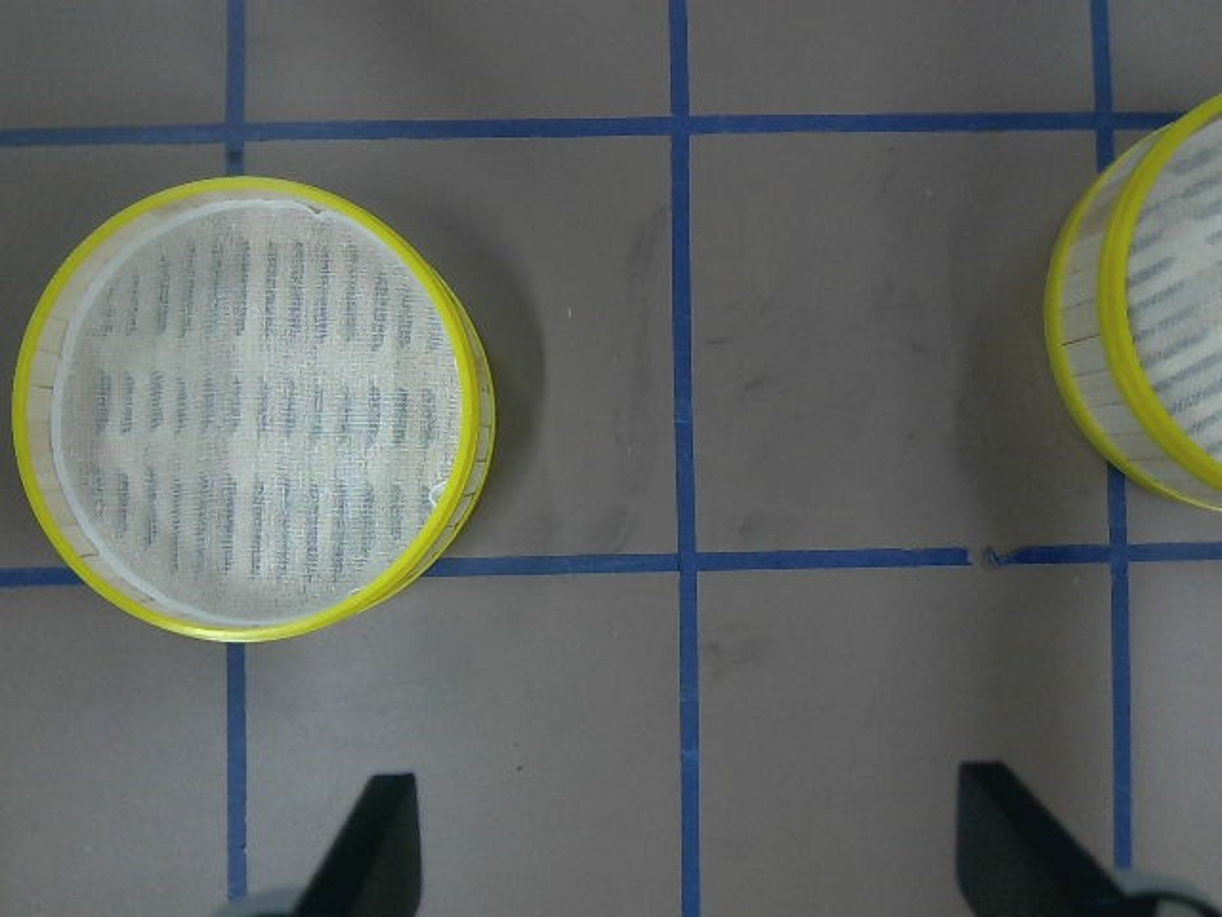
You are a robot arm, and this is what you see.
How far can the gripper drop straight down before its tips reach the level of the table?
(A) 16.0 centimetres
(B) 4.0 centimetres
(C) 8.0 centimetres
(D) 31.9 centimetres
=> D
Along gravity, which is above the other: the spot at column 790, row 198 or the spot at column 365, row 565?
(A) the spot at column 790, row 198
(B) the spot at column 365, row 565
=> B
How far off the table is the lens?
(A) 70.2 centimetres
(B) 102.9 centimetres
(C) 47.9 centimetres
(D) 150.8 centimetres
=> C
